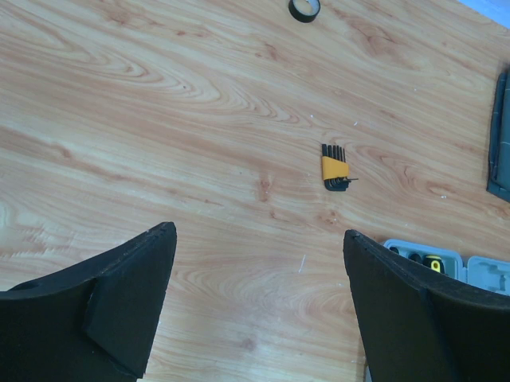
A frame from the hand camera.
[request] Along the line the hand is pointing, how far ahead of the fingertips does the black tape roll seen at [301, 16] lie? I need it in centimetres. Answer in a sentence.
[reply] The fingertips would come level with the black tape roll seen at [301, 16] after a forward move of 36.8 centimetres.
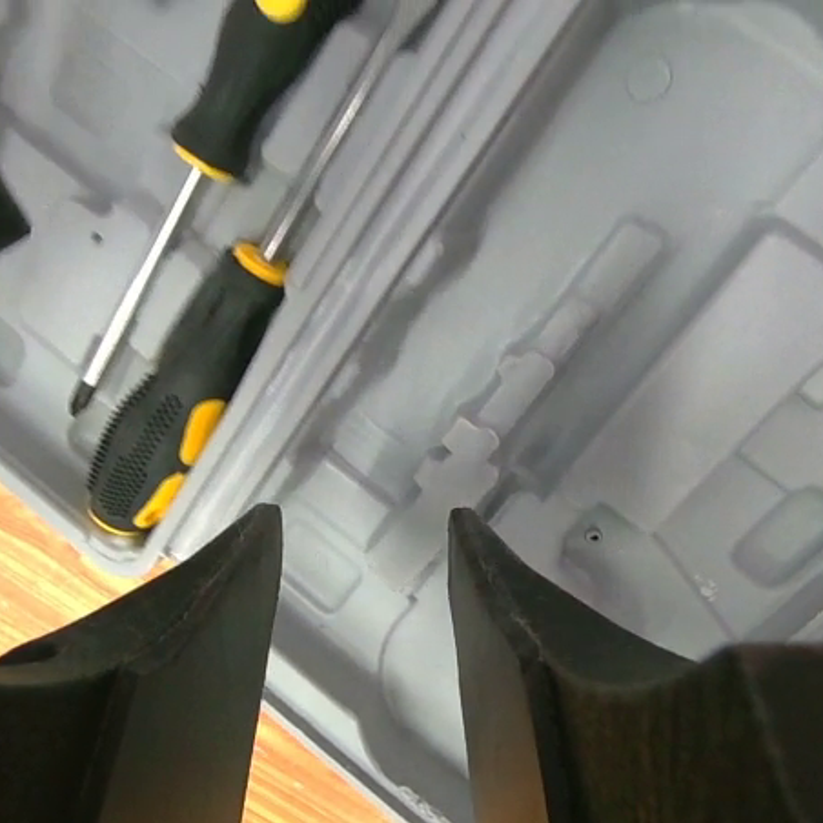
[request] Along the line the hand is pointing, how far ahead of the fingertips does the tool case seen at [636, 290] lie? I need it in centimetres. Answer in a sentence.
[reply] The fingertips would come level with the tool case seen at [636, 290] after a forward move of 3.5 centimetres.
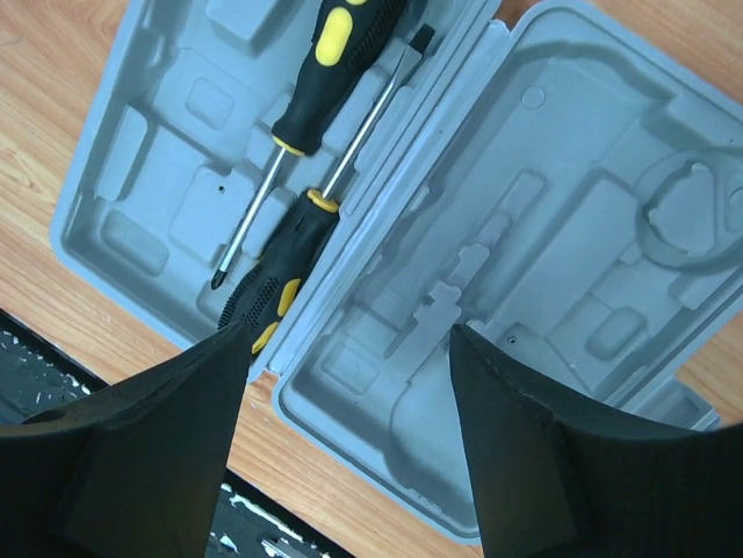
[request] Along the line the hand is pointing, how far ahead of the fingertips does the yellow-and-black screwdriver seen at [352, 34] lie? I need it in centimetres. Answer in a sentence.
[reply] The fingertips would come level with the yellow-and-black screwdriver seen at [352, 34] after a forward move of 8.2 centimetres.
